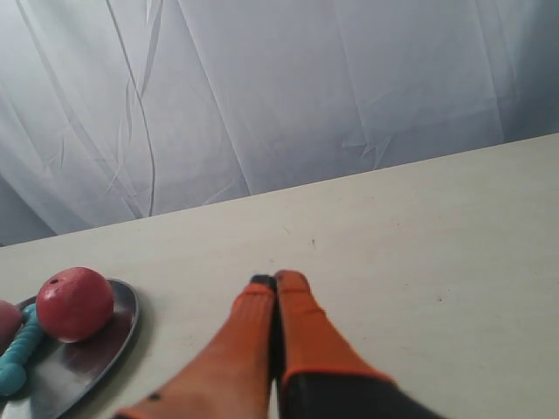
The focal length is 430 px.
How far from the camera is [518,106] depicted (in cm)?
73.2

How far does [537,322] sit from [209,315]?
0.32 m

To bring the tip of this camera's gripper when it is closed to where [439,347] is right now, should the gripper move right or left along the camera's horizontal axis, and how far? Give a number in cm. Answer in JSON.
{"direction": "right", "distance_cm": 13.3}

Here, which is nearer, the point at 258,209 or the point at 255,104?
the point at 258,209

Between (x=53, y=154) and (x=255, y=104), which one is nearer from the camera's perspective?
(x=255, y=104)

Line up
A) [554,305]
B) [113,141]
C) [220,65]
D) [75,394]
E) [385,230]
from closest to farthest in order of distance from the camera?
1. [554,305]
2. [75,394]
3. [385,230]
4. [220,65]
5. [113,141]

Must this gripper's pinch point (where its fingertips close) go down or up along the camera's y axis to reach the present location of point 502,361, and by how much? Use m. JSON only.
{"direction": "down", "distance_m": 0.097}

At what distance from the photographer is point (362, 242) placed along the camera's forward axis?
1.723ft

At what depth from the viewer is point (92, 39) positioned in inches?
32.49

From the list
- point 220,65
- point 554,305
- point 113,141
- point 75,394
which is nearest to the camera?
point 554,305

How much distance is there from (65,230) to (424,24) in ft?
2.97

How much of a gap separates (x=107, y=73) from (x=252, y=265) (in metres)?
0.54

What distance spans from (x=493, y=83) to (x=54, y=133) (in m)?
0.86

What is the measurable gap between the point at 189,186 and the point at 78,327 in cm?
48.5

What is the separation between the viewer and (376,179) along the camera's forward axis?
2.191 feet

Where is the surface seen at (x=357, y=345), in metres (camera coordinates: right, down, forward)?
(0.070, 0.136, 0.382)

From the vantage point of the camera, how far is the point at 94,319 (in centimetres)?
48.9

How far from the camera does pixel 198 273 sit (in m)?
0.56

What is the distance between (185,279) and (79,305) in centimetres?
13.0

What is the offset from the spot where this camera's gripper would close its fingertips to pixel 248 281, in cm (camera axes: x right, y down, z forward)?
(-3.5, 7.6, 39.6)

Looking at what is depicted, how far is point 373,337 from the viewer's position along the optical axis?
38.5cm

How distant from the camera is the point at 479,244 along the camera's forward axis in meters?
0.46

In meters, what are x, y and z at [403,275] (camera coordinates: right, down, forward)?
(0.130, 0.087, 0.449)

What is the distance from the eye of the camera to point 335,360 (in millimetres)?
76

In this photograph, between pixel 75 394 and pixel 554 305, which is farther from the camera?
pixel 75 394

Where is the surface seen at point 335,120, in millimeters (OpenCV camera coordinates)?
(108, -134, 811)

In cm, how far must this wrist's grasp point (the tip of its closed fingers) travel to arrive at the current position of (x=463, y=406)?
25.6
